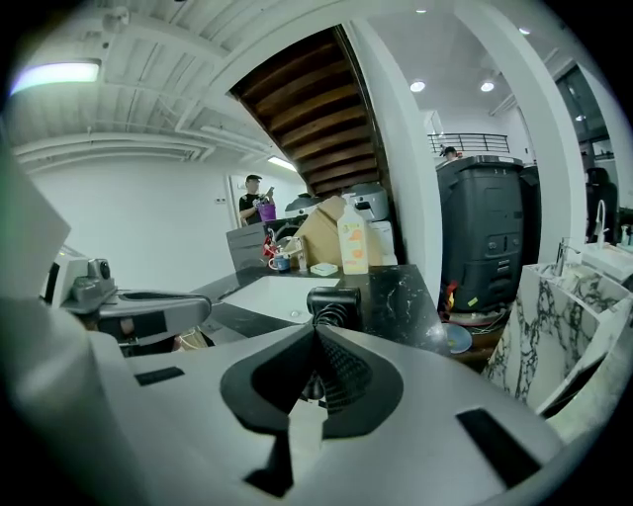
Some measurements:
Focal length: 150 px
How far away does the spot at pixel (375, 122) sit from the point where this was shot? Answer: 1746 millimetres
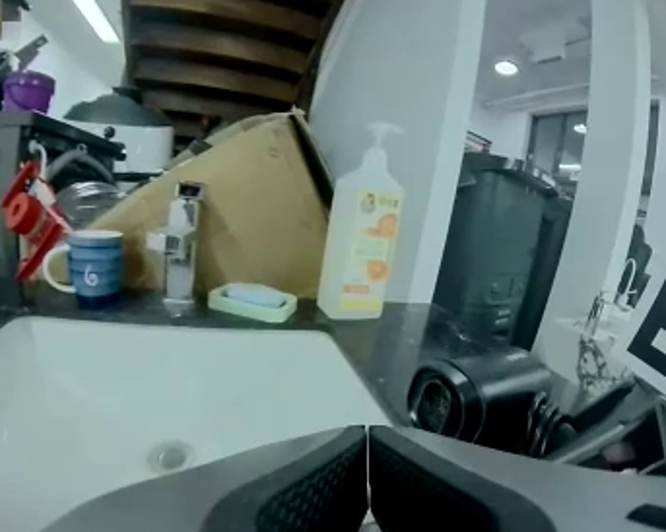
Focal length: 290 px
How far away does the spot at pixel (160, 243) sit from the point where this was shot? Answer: 298 millimetres
